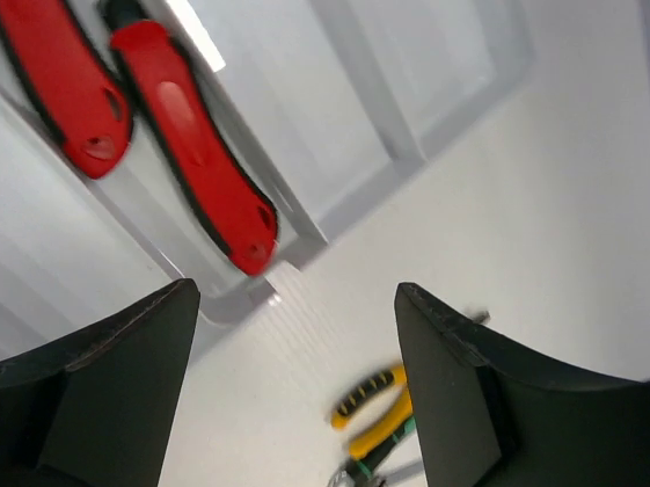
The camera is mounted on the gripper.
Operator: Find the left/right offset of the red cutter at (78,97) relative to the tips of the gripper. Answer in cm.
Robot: left: 10.5 centimeters
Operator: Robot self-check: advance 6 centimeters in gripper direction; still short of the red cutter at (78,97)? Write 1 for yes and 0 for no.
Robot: 1
